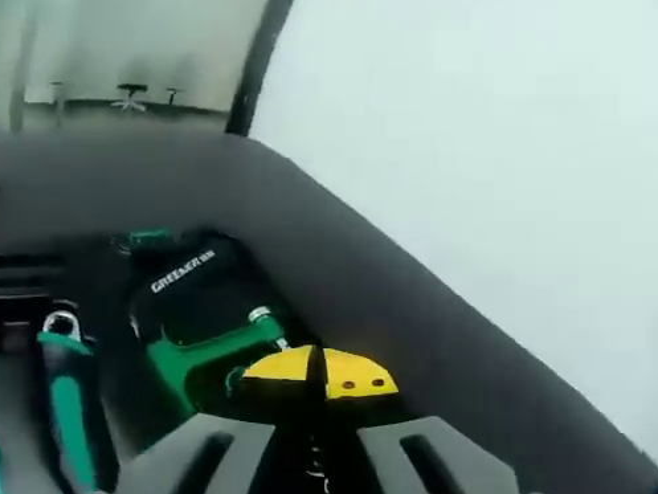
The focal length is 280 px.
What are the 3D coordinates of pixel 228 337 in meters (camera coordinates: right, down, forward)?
(-0.051, 0.047, 0.131)

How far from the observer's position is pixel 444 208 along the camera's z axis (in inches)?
13.19

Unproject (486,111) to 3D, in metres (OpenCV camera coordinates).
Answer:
(0.193, -0.158, 0.270)

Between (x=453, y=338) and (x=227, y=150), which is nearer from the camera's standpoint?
(x=453, y=338)

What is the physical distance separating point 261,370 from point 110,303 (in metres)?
0.089

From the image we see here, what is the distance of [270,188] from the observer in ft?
1.292

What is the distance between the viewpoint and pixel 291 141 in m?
0.536

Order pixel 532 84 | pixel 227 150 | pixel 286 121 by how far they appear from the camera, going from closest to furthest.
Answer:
pixel 532 84
pixel 227 150
pixel 286 121

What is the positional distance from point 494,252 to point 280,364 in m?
0.294

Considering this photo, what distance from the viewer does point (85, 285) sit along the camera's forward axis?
107 mm

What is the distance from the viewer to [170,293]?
0.134 metres

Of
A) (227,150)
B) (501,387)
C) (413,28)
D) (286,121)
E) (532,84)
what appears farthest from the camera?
(286,121)

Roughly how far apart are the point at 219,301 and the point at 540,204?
1.055ft

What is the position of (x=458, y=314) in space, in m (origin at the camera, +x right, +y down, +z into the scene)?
(0.141, 0.076, 0.277)

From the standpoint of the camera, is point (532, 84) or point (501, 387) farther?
point (532, 84)

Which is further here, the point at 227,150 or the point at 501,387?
the point at 227,150

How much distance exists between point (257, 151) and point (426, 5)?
1.392ft

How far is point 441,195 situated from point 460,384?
0.770ft

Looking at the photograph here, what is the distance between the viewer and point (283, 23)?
1.657 feet

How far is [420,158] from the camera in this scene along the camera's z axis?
1.142 feet

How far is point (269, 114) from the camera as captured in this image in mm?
583

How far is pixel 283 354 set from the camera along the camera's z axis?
0.336 ft

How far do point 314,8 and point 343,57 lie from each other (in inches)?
7.31
